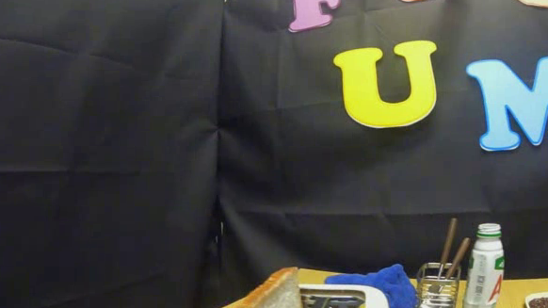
the utensil holder depth (from camera): 416 mm
measured depth of the bottle: 346 mm
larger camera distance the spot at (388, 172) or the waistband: not in view
the spot at (197, 171) depth estimate: 1003 mm
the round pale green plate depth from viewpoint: no round pale green plate visible
